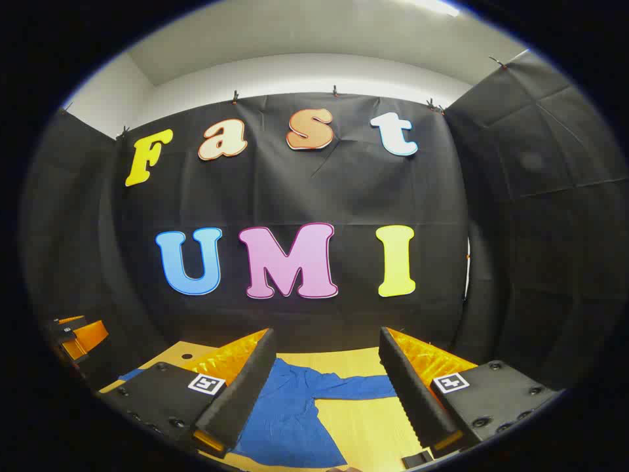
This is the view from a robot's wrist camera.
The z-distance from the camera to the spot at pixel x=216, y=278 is 79.5 cm.
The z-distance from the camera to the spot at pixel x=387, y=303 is 76.3 cm.
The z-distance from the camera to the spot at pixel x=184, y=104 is 80.8 cm.
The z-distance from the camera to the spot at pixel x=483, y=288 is 67.1 cm.
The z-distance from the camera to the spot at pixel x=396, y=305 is 76.1 cm.
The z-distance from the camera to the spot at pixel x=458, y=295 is 75.1 cm.
